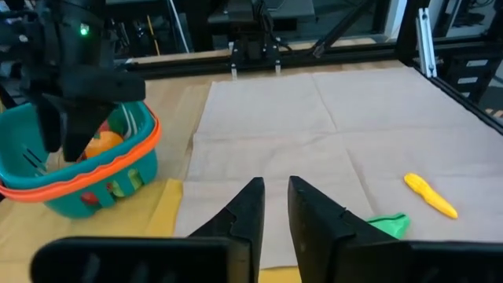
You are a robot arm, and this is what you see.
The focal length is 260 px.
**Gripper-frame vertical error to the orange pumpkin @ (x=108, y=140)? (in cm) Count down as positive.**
6

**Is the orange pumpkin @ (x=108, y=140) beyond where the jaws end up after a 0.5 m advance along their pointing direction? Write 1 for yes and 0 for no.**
0

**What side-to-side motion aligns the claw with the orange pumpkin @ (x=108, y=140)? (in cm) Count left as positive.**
22

